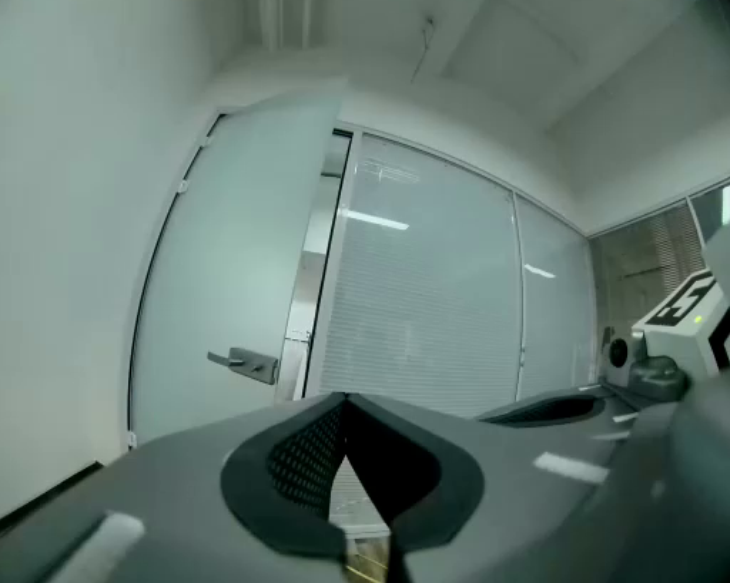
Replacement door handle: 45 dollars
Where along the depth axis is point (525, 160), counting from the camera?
154.2 cm, roughly.
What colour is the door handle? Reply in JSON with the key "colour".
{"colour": "grey"}
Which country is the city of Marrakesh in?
Marrakesh is in Morocco.
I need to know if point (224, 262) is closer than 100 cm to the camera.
Yes.
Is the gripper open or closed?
It looks closed.
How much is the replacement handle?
45 dollars
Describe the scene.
A wide-angle view shows a room with pale walls and a frosted door standing slightly ajar. Next to the door are large glass panels with blinds, reflecting ceiling lights. Dark grey gripper parts fill the bottom of the view, and some white and black equipment is on the right.
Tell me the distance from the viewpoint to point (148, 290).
About 70.8 cm from the camera.
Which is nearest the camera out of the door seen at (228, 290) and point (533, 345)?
The door seen at (228, 290) is the nearer one.
